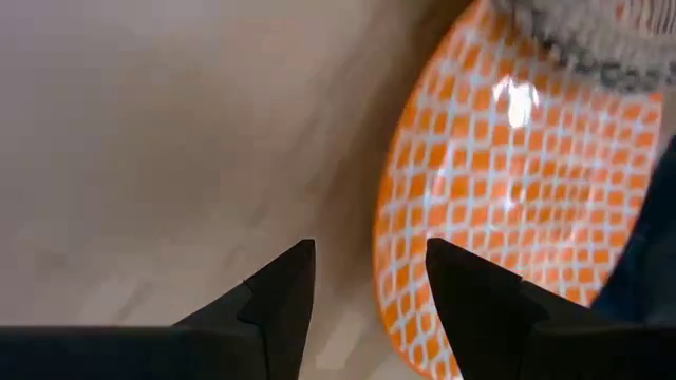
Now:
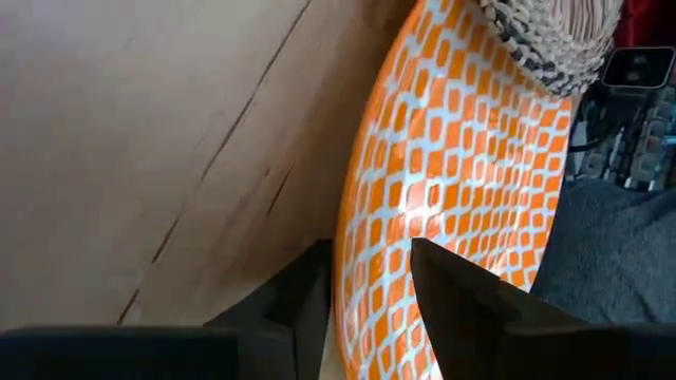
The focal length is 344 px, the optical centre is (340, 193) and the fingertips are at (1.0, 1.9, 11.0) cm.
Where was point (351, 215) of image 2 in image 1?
[389, 199]
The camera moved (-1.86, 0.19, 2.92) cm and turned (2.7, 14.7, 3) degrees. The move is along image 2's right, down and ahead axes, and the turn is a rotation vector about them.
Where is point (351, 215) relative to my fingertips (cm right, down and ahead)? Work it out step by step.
In image 1: (389, 199)
Lens distortion: small
Without the rotation = (389, 199) rotated by (-2.7, -14.7, -3) degrees = (301, 215)
Parallax in x = 301 − 351 = -50 px
Pixels from centre = 301 − 340 = -39 px
Depth = (focal length × move right − pixels from centre × move ahead) / parallax = (344 × (-1.86) − (-39) × 2.92) / (-50) = (-639.84 − (-113.88)) / (-50) = -525.96 / (-50) = 10.5 cm
Right of the camera = (x − centre x) × depth / focal length = (351 − 340) × 10.5 / 344 = 0.3 cm
Down from the camera = (y − centre y) × depth / focal length = (215 − 193) × 10.5 / 344 = 0.7 cm
Offset = (right, down, depth) − fingertips = (0.3, 0.7, 10.5) − (1.0, 1.9, 11.0) = (-0.7, -1.2, -0.5) cm
Between the fingers? maybe
